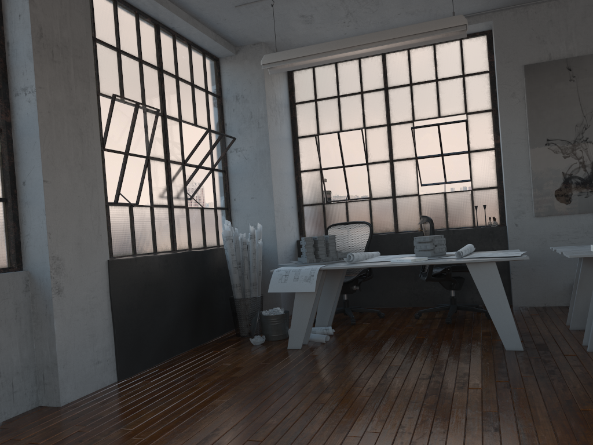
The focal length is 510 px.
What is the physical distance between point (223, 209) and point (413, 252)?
7.68 feet

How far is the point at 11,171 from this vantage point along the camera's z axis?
3327 mm

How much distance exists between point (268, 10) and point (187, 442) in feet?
13.9

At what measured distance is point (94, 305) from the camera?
3.64 metres

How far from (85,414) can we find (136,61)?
10.3 ft

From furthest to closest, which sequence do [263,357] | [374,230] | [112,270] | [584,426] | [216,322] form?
[374,230] → [216,322] → [263,357] → [112,270] → [584,426]

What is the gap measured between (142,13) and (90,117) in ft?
5.30

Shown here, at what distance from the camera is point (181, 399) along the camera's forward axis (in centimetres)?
326

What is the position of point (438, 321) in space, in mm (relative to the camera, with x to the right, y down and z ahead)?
(1423, 854, 5158)

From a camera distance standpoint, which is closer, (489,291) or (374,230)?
(489,291)

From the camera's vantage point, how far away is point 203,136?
526 centimetres

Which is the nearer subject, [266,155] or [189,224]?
[189,224]

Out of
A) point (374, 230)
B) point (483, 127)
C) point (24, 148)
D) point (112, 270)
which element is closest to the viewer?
point (24, 148)

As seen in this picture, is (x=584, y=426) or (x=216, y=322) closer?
(x=584, y=426)

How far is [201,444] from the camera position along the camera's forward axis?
8.25 ft

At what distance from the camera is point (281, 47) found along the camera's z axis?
20.5 ft

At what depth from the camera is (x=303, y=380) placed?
346 cm

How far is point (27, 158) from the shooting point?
3319 millimetres

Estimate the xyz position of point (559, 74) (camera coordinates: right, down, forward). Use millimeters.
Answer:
(2788, -1719, 5438)

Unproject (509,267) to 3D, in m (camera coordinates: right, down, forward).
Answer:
(2.41, 0.35, 5.81)

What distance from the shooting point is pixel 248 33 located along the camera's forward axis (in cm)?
576

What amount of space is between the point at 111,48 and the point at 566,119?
4574mm

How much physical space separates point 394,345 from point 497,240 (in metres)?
2.34
